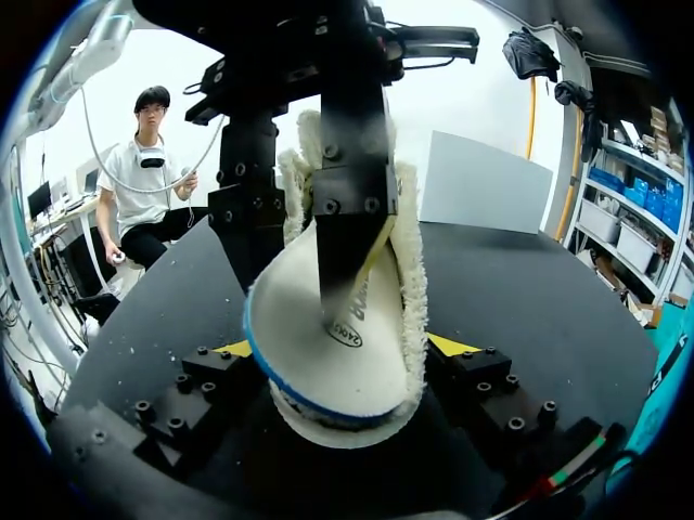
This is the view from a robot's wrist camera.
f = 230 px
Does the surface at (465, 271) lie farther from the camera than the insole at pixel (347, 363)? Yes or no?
Yes
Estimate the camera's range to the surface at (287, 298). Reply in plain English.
The estimated depth of the surface at (287, 298) from the camera is 7.5 centimetres.
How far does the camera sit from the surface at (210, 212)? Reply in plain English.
In camera coordinates, the surface at (210, 212) has a depth of 9.3 centimetres.
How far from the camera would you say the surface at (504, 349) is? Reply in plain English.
The depth of the surface at (504, 349) is 12.6 centimetres.
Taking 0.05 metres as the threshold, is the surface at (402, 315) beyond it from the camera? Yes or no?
Yes
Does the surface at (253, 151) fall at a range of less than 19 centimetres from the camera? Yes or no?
Yes
